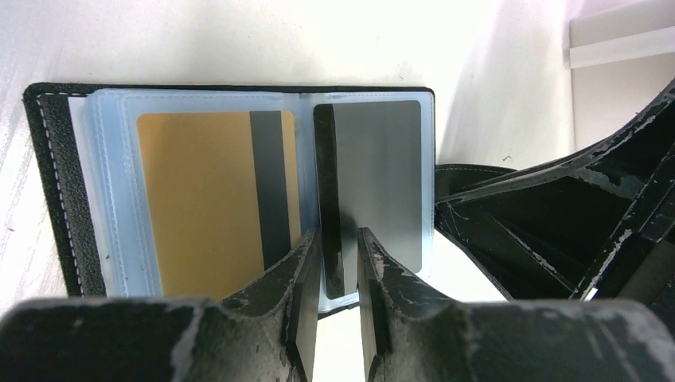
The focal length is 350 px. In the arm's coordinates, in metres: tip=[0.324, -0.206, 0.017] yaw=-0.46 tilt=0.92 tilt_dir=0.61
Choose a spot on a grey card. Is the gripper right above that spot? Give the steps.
Grey card: pixel (377, 183)
Where the gripper would land: (338, 235)
Error right in the image ≈ 0.019 m
Error up in the image ≈ 0.022 m
Image right, in the arm's axes = (cos(yaw), sin(yaw)) = (cos(-0.46), sin(-0.46)) = (0.896, -0.444)
Image up, in the arm's axes = (-sin(yaw), cos(yaw)) = (0.444, 0.896)
Move = error right × image right + error up × image up = 0.019 × (0.896, -0.444) + 0.022 × (0.444, 0.896) = (0.027, 0.011) m
New position = tip + move = (0.324, -0.206) + (0.027, 0.011) = (0.351, -0.195) m
Distance to move = √(0.027² + 0.011²) = 0.029 m
Lined up (within 0.02 m)? 0.029 ≥ 0.02, so no
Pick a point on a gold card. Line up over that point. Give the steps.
Gold card: pixel (211, 203)
Where the gripper would land: (338, 235)
Error right in the image ≈ -0.053 m
Error up in the image ≈ 0.019 m
Image right, in the arm's axes = (cos(yaw), sin(yaw)) = (cos(-0.46), sin(-0.46)) = (0.896, -0.444)
Image up, in the arm's axes = (-sin(yaw), cos(yaw)) = (0.444, 0.896)
Move = error right × image right + error up × image up = -0.053 × (0.896, -0.444) + 0.019 × (0.444, 0.896) = (-0.039, 0.041) m
New position = tip + move = (0.324, -0.206) + (-0.039, 0.041) = (0.285, -0.165) m
Distance to move = √((-0.039)² + 0.041²) = 0.057 m
Lined up to begin with (within 0.02 m)? 0.057 ≥ 0.02, so no
